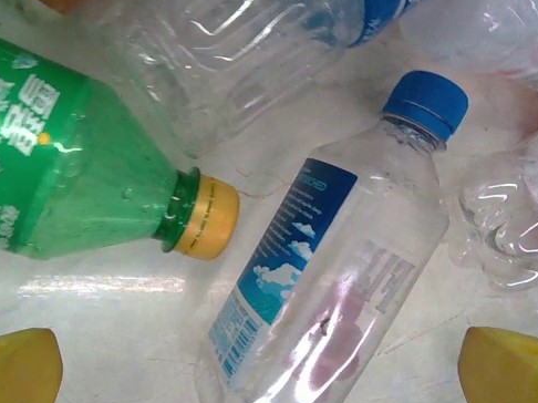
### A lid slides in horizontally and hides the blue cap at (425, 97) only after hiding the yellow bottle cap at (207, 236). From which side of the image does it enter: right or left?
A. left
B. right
A

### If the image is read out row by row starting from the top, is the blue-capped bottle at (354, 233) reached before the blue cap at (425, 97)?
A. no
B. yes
A

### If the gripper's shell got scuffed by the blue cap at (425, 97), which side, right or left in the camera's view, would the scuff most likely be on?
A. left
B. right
B

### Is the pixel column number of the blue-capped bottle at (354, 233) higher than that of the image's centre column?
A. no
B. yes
B

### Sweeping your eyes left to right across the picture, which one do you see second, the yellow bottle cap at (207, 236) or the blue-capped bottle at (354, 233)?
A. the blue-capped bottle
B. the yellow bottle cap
A

